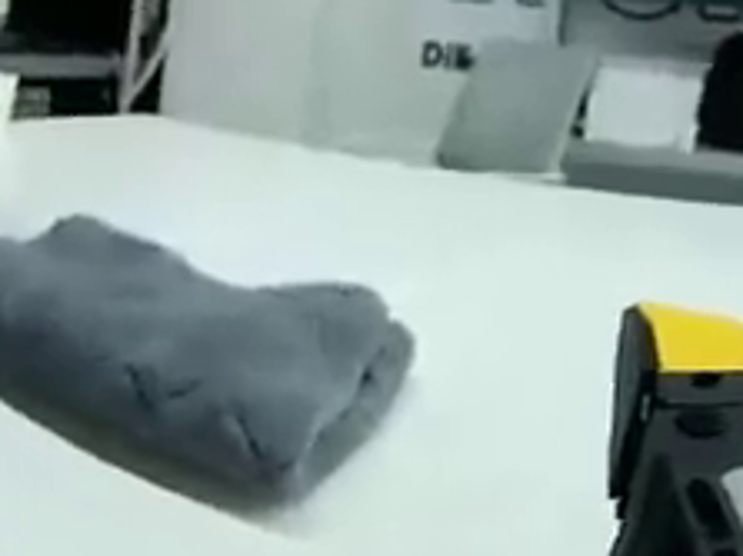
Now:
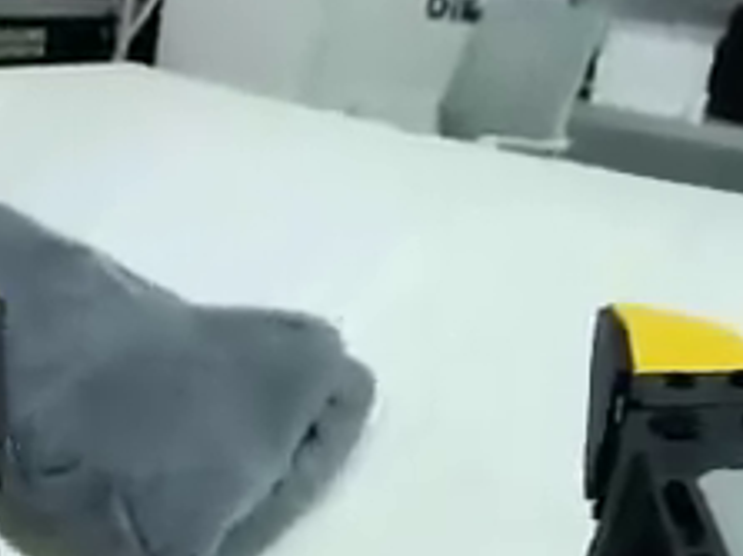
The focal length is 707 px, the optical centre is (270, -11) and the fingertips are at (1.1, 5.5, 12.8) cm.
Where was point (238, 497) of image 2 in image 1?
[320, 412]
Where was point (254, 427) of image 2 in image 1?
[325, 365]
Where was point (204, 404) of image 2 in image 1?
[283, 347]
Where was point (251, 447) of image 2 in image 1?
[324, 380]
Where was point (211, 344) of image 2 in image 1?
[281, 306]
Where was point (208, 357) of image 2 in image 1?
[281, 315]
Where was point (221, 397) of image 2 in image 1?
[296, 343]
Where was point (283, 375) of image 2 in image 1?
[343, 326]
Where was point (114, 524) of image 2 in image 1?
[227, 433]
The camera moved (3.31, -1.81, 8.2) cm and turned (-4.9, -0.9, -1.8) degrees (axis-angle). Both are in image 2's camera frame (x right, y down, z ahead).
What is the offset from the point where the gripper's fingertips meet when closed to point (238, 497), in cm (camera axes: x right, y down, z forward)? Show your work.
Same point in image 1: (320, 412)
Lens distortion: too large to triangulate
Depth ~ 20.9 cm
Right of the camera ~ -1.2 cm
Down from the camera ~ 18.6 cm
From the fingertips = (right, down, depth) - fingertips = (-1.2, 18.6, 20.9) - (1.1, 5.5, 12.8) = (-2.3, 13.1, 8.1) cm
Between the fingers? no
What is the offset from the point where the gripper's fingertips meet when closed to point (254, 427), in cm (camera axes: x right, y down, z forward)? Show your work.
Same point in image 1: (325, 365)
Lens distortion: too large to triangulate
Depth ~ 25.0 cm
Right of the camera ~ -0.6 cm
Down from the camera ~ 18.0 cm
From the fingertips = (right, down, depth) - fingertips = (-0.6, 18.0, 25.0) - (1.1, 5.5, 12.8) = (-1.7, 12.5, 12.2) cm
Between the fingers? no
